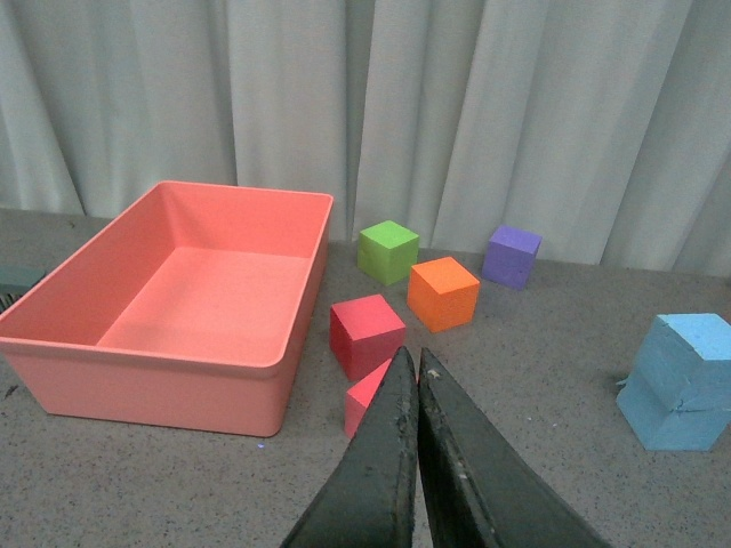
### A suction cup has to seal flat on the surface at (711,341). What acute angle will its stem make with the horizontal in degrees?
About 89 degrees.

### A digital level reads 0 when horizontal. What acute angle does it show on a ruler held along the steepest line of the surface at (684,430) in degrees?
About 90 degrees.

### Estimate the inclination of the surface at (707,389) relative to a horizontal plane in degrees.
About 88 degrees.

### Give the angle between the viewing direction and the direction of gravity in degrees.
About 57 degrees.

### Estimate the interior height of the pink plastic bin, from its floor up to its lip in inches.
About 4.0 inches.

